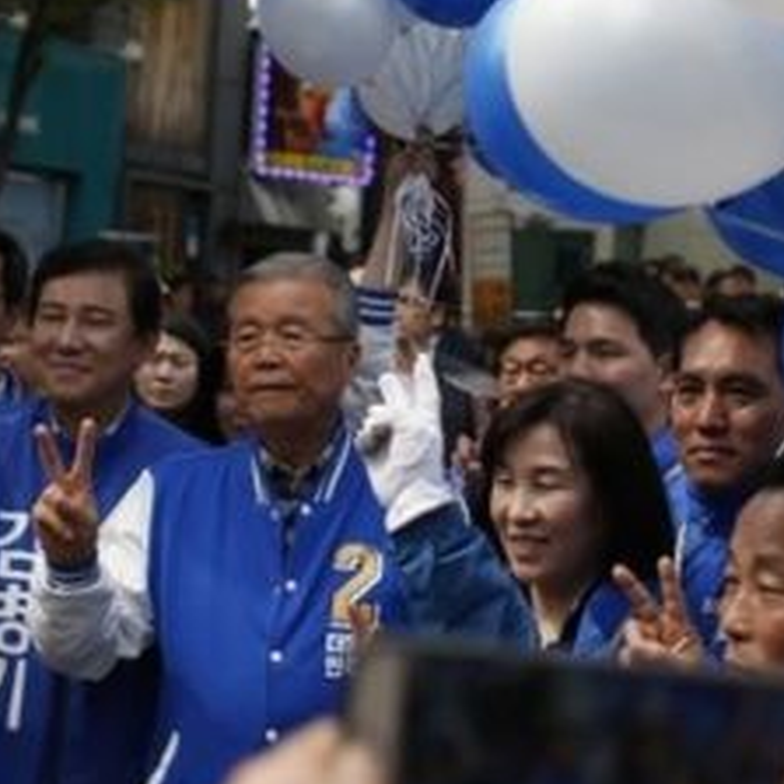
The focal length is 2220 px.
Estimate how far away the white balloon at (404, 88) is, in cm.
530.1
